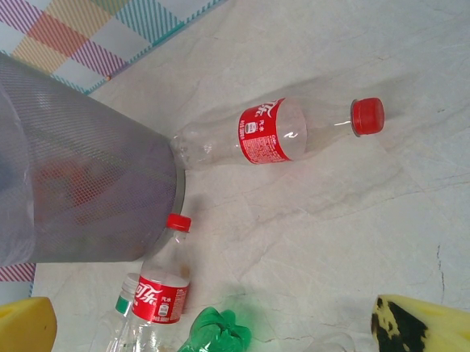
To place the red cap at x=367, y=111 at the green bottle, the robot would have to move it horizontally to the left in the image.
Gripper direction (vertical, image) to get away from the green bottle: up.
